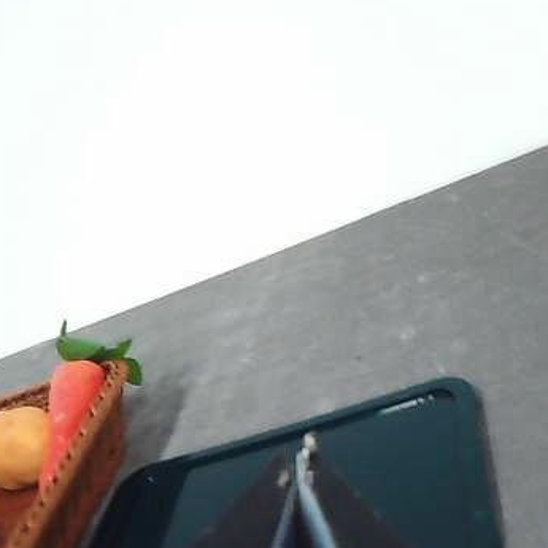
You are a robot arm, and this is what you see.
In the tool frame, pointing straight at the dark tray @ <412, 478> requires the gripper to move down.
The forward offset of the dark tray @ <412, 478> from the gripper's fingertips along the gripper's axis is 24.0 centimeters.
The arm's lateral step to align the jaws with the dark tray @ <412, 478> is 6.4 centimeters right.
